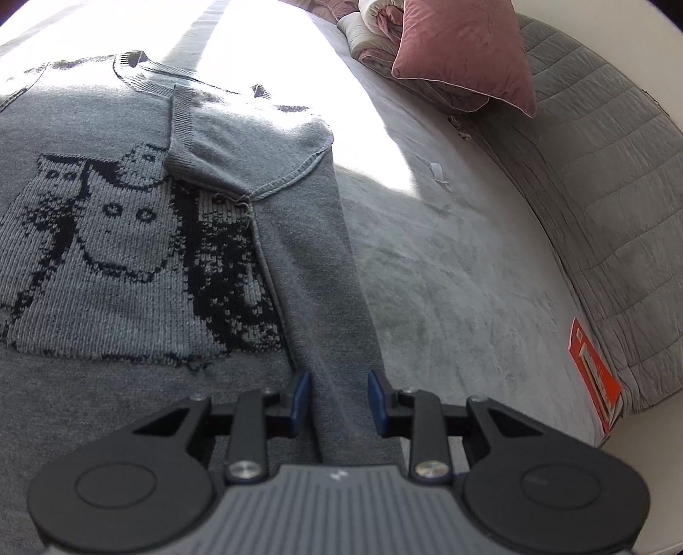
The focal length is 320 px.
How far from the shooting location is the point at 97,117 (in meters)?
0.160

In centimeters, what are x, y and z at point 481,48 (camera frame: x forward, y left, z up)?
(54.1, -34.9, 62.0)

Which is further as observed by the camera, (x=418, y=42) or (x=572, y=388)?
(x=418, y=42)

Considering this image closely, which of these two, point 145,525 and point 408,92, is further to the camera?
point 408,92

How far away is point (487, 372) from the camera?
26.9 centimetres

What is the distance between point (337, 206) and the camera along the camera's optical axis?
24.4 centimetres

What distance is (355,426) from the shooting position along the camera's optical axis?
14.7cm

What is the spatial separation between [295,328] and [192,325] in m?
0.055

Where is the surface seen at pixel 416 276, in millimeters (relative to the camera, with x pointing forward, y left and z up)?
(278, -68, 22)

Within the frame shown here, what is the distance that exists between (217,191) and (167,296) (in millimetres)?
83

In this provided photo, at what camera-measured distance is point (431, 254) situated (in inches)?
12.50

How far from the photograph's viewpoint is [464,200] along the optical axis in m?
0.486

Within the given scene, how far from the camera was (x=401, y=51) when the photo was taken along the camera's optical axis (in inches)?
24.13

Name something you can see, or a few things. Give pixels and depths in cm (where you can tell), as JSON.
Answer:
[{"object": "orange box", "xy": [595, 376], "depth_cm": 48.4}, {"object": "quilted grey blanket", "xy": [598, 170], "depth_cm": 60.4}, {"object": "pink pillow", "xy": [465, 56], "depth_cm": 56.0}, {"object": "grey knitted sweater", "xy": [106, 255], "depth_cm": 13.0}, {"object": "bed", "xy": [448, 265], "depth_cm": 32.9}, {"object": "rolled duvet", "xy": [376, 25]}]

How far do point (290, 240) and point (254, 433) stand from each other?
5.83 inches

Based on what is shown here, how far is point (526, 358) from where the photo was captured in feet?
1.095

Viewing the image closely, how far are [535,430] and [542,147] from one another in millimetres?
996

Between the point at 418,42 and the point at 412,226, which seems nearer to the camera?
the point at 412,226
